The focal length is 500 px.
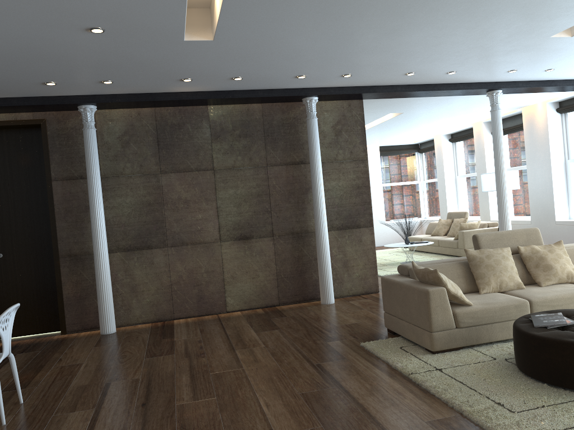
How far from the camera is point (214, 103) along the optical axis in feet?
22.3

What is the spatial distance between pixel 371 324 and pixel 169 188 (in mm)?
3226

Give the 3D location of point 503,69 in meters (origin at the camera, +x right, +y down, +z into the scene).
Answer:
(2.91, -1.96, 6.71)

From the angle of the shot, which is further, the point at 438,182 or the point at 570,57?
the point at 438,182

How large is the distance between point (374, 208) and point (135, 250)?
928 centimetres

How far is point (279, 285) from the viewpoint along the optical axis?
7.10 meters

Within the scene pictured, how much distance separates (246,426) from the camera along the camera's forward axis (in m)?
3.23

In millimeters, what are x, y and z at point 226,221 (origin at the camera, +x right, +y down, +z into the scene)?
(-849, 98, 6936)

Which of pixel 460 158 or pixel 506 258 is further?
pixel 460 158

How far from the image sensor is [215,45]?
4.74 metres

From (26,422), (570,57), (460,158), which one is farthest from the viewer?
(460,158)

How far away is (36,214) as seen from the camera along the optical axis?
661cm

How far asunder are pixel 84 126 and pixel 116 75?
118 centimetres

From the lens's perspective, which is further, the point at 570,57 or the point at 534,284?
the point at 570,57

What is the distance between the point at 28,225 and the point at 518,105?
8.87 m

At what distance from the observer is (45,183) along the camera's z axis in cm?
663

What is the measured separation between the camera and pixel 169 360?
192 inches

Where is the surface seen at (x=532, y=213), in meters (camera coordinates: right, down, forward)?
(5.12, -0.03, 10.37)

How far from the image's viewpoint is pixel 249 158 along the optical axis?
7013 millimetres

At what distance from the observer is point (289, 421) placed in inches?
128

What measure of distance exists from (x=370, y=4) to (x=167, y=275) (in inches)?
172

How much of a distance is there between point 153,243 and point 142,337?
4.42 ft

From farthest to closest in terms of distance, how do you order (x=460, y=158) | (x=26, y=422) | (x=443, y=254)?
(x=460, y=158) > (x=443, y=254) > (x=26, y=422)
